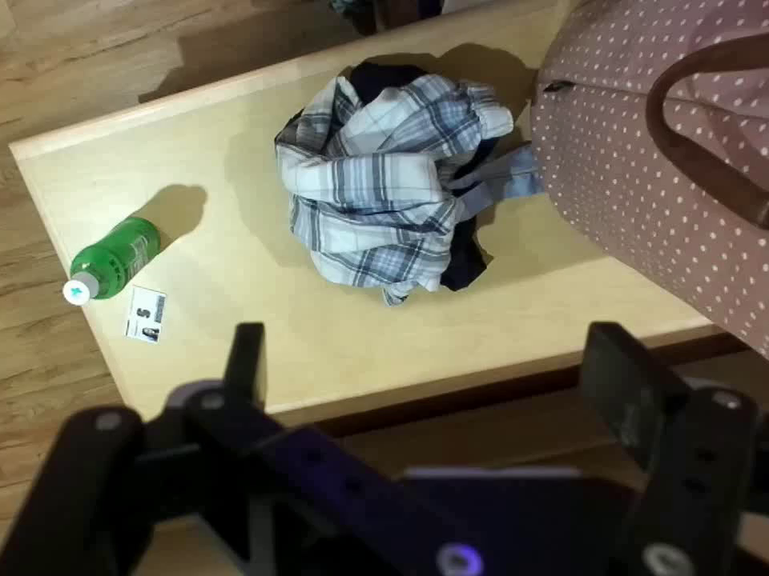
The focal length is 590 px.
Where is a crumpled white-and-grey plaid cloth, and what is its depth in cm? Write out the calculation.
Pixel: (376, 188)
Opposite edges: (327, 279), (418, 79)
Size in the image = √((418 − 327)² + (279 − 79)²) = 220 px
Real size ≈ 25.6 cm
Depth = focal length × real size ÷ size in the image = 590 × 25.6 ÷ 220 = 68.7 cm
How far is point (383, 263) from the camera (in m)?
0.674
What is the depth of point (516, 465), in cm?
101.9
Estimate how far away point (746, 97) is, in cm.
35.7
